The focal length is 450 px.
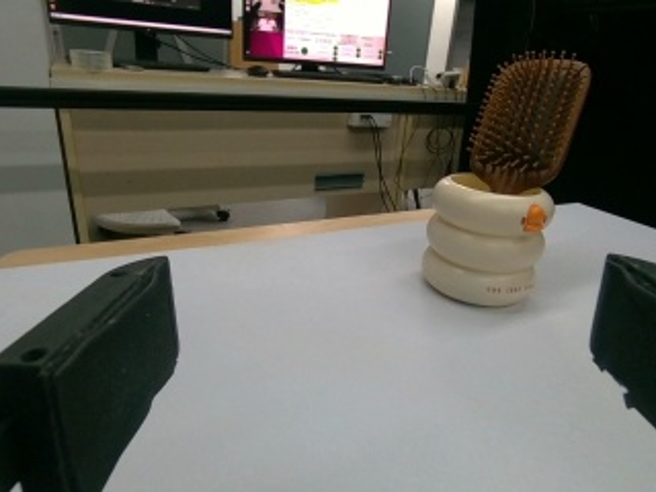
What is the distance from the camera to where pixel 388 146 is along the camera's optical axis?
68.21 inches

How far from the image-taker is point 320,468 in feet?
0.723

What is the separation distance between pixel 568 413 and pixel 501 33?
4.535 feet

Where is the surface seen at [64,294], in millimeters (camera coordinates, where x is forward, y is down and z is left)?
(360, 39, 212)

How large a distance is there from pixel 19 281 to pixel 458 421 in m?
0.360

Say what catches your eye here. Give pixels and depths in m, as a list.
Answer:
- desk [238, 144]: 1.496 m
- cream ribbed cup [482, 244]: 0.361 m
- brown wooden hairbrush [527, 121]: 0.383 m

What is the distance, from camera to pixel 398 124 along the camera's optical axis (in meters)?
1.712

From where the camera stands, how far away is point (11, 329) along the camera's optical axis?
0.312 m

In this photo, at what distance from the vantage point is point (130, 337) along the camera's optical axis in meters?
0.074

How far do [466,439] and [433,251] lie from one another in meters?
0.189

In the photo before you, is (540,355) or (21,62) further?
(21,62)

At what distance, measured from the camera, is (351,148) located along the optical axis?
1685mm

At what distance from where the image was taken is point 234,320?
33.9 centimetres

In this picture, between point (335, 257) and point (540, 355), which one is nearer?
point (540, 355)

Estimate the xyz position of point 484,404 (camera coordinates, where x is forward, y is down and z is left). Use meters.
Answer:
(0.270, 0.097, -0.096)

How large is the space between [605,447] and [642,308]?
21.9cm

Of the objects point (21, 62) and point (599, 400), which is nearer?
point (599, 400)

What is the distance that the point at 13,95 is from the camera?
90.7 centimetres
